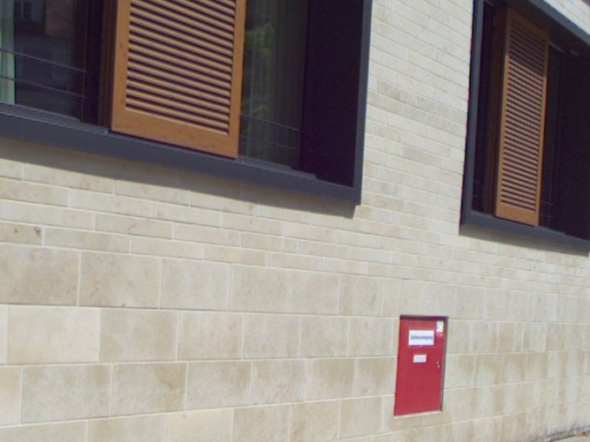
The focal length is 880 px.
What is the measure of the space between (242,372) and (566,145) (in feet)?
19.3

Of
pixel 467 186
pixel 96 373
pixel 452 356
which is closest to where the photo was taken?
pixel 96 373

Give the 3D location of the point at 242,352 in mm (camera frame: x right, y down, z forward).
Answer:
(-306, 741, 5084)

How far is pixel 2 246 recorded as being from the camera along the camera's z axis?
3.86m

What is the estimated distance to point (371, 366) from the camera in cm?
611

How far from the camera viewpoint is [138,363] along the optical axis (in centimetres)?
448

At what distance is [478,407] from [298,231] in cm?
283

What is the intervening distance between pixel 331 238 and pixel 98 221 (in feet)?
6.30

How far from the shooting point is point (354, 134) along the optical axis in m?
5.94

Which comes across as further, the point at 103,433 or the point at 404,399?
the point at 404,399

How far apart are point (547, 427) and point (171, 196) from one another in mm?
5401

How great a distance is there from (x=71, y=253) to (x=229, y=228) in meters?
1.11

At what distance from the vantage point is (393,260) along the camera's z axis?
6346 millimetres

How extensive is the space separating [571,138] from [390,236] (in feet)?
13.8

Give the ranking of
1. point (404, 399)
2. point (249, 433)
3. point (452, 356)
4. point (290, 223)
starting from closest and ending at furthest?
point (249, 433) → point (290, 223) → point (404, 399) → point (452, 356)

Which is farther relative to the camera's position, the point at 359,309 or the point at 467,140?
the point at 467,140

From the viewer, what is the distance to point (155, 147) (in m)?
4.51

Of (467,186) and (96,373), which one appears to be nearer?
(96,373)

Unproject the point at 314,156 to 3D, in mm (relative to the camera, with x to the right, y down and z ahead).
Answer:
(130, -418, 6155)

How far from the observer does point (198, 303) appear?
15.8 ft

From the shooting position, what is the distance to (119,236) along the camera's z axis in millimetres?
4395

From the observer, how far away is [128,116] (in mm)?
4646

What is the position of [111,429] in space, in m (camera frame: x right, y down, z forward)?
(-0.93, 1.01, 4.31)
